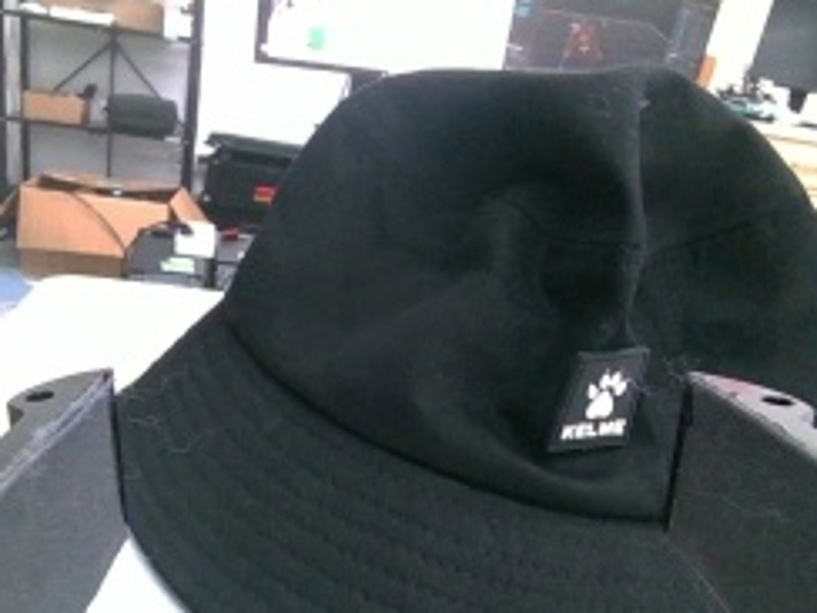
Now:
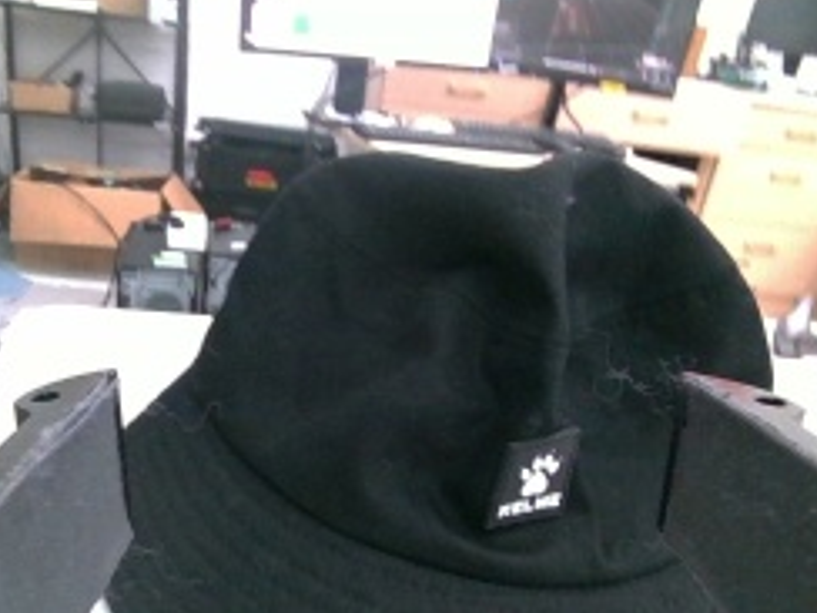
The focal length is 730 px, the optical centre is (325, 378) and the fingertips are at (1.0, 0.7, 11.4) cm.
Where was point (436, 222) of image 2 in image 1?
[496, 131]
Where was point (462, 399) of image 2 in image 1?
[523, 314]
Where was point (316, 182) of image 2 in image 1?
[365, 101]
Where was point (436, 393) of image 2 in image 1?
[495, 308]
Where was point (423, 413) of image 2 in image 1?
[480, 329]
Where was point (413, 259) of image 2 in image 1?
[468, 173]
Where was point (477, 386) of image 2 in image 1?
[538, 302]
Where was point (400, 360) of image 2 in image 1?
[453, 277]
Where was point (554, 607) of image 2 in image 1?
[620, 540]
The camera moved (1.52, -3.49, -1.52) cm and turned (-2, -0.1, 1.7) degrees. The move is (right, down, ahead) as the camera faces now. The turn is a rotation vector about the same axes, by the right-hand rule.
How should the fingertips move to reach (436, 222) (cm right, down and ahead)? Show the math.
Match in image 1: (496, 131)
Lens distortion: small
With the camera's turn undone = (496, 131) rotated by (2, 0.1, -1.7) degrees = (492, 97)
Parallax in y = 97 - 222 = -125 px
Pixels from centre = 97 - 378 = -281 px
Depth = (focal length × move down - pixels from centre × move ahead) / parallax = (730 × (-3.49) - (-281) × (-1.52)) / (-125) = (-2547.7 - 427.12) / (-125) = -2974.82 / (-125) = 23.8 cm
Right of the camera = (x - centre x) × depth / focal length = (436 - 325) × 23.8 / 730 = 3.6 cm
Down from the camera = (y - centre y) × depth / focal length = (222 - 378) × 23.8 / 730 = -5.1 cm
Offset = (right, down, depth) - fingertips = (3.6, -5.1, 23.8) - (1.0, 0.7, 11.4) = (2.6, -5.8, 12.4) cm
Between the fingers? no
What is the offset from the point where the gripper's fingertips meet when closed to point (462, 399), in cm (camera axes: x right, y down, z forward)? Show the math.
Match in image 1: (523, 314)
Lens distortion: small
With the camera's turn undone = (523, 314) rotated by (2, 0.1, -1.7) degrees = (523, 282)
Parallax in y = 282 - 399 = -117 px
Pixels from centre = 282 - 378 = -96 px
Depth = (focal length × move down - pixels from centre × move ahead) / parallax = (730 × (-3.49) - (-96) × (-1.52)) / (-117) = (-2547.7 - 145.92) / (-117) = -2693.62 / (-117) = 23.0 cm
Right of the camera = (x - centre x) × depth / focal length = (462 - 325) × 23.0 / 730 = 4.3 cm
Down from the camera = (y - centre y) × depth / focal length = (399 - 378) × 23.0 / 730 = 0.7 cm
Offset = (right, down, depth) - fingertips = (4.3, 0.7, 23.0) - (1.0, 0.7, 11.4) = (3.3, 0.0, 11.6) cm
Between the fingers? no
